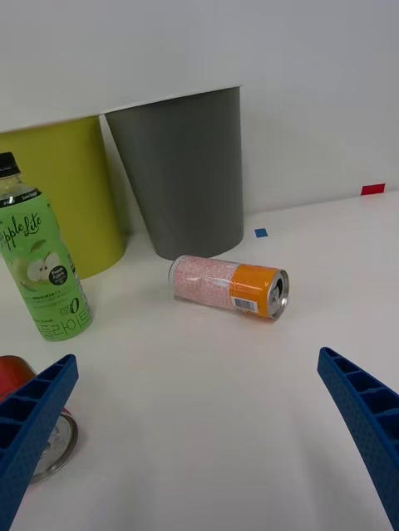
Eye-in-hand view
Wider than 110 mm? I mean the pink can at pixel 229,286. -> No.
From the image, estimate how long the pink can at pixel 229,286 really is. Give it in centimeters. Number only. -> 14.0
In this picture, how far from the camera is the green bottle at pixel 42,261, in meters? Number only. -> 0.335
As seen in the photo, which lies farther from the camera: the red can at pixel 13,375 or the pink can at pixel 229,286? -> pink can
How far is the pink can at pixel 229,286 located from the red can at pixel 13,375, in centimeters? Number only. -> 21.4
